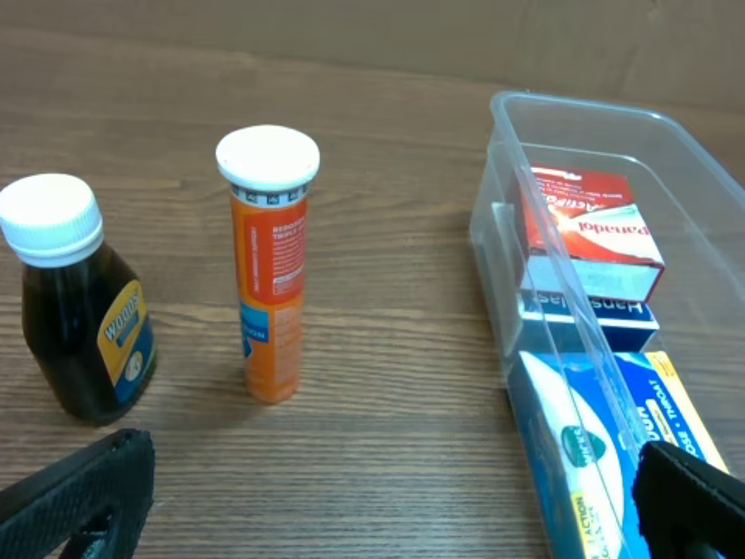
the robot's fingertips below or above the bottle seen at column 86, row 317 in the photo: Below.
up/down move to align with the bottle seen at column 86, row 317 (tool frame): 0.024 m down.
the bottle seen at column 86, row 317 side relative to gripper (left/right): Left.
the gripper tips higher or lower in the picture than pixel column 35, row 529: Higher.
